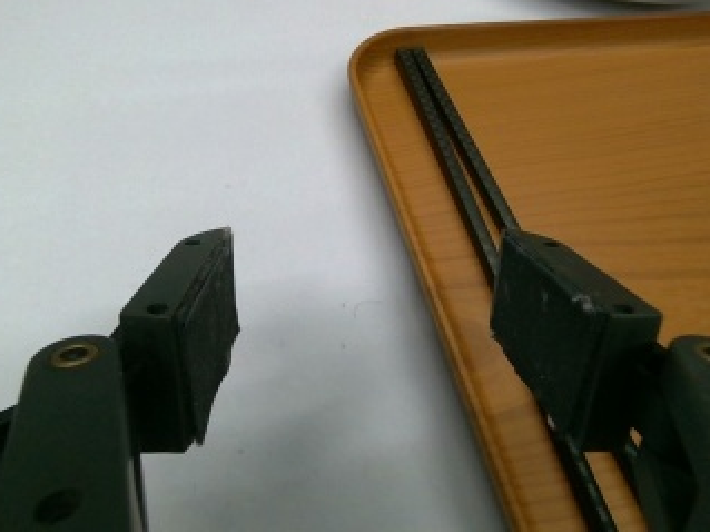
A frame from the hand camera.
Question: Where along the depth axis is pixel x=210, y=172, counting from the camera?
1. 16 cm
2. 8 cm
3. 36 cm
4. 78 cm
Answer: 1

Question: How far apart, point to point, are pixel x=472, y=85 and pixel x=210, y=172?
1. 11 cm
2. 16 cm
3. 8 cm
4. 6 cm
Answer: 1

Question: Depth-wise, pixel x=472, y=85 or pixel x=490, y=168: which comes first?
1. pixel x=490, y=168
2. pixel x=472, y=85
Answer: 1

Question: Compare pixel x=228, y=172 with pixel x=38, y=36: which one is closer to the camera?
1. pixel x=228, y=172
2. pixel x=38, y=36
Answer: 1

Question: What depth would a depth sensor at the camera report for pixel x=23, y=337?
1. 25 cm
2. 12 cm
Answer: 2

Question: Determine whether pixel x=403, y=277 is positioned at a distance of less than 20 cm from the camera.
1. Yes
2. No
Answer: 1

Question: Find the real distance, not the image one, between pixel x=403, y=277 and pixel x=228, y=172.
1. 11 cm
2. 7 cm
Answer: 2

